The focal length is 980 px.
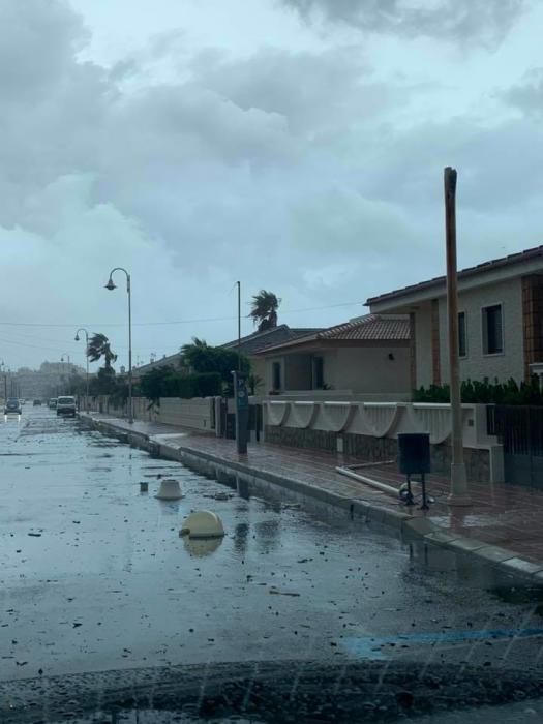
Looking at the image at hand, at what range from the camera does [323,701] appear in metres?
6.08

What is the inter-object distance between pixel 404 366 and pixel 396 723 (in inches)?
1473

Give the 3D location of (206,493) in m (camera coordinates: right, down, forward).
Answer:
(-1.26, 2.55, 18.88)

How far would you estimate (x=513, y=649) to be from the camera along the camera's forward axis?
23.9ft

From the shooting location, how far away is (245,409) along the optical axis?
94.9ft

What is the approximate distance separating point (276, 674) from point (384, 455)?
1703 centimetres

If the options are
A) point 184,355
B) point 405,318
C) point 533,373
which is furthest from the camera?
point 184,355

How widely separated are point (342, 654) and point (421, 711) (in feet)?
4.35

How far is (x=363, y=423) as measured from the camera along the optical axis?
24953 millimetres

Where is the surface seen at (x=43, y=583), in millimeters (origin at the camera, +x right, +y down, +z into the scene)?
(-2296, 2238, 9844)

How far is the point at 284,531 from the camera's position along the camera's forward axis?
1359 centimetres

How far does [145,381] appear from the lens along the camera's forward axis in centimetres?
6588

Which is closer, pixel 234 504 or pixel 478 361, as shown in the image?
pixel 234 504

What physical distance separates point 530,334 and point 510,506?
29.7 ft

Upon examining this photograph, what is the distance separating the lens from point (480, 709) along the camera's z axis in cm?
593

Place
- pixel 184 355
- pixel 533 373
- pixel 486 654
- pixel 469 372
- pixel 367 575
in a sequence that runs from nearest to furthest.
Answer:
pixel 486 654, pixel 367 575, pixel 533 373, pixel 469 372, pixel 184 355

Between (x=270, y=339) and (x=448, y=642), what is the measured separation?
63831mm

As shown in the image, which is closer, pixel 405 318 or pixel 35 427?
pixel 405 318

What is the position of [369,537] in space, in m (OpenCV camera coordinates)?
(1.32, 2.36, 13.16)

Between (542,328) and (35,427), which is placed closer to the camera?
(542,328)

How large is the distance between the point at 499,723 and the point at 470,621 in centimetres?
256

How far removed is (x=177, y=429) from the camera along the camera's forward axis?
50562 mm

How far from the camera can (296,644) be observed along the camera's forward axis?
743 cm
